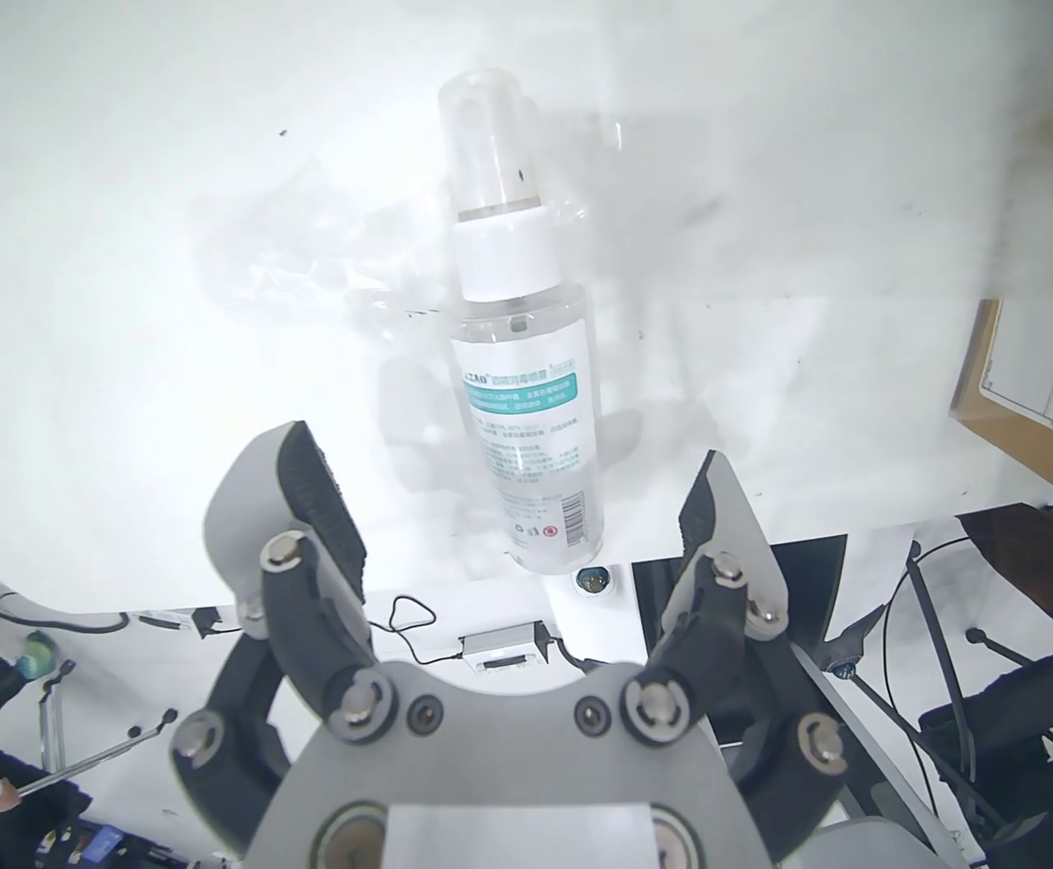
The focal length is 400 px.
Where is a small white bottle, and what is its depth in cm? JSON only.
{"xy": [521, 336], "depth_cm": 9.9}
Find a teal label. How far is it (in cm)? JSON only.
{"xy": [528, 399], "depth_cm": 10.5}
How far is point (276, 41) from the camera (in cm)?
9.3
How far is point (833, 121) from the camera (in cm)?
9.9
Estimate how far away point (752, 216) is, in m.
0.113
